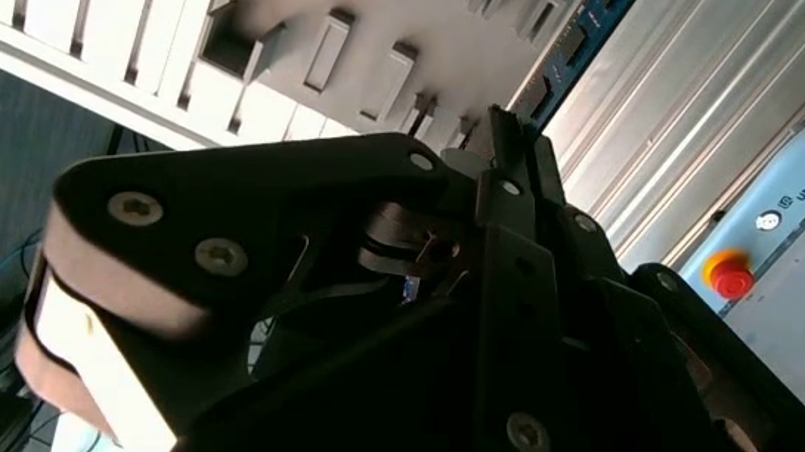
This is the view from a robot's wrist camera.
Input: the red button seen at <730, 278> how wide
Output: 28 mm or so.
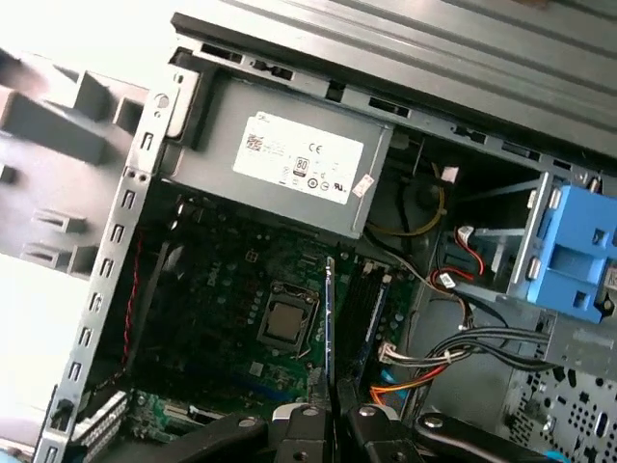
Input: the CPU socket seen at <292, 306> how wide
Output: 48 mm or so.
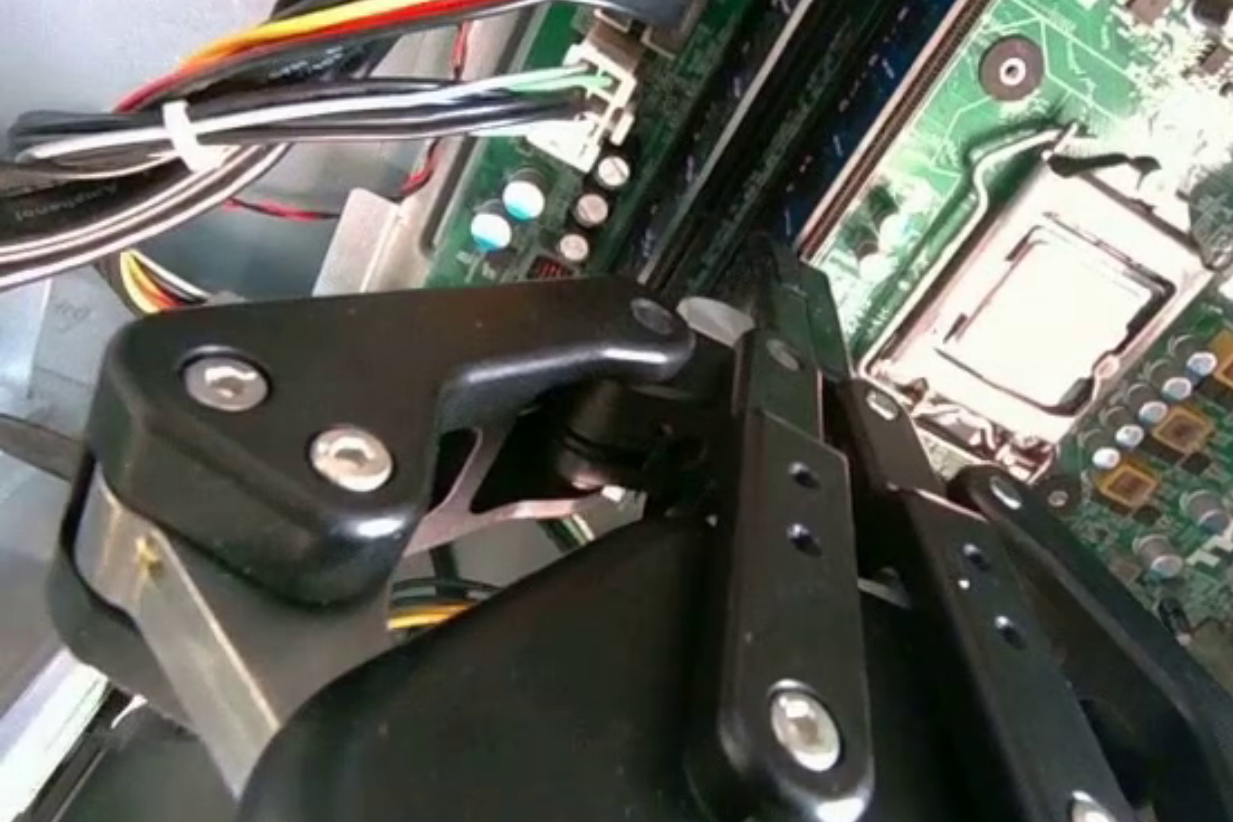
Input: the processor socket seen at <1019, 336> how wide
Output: 57 mm or so.
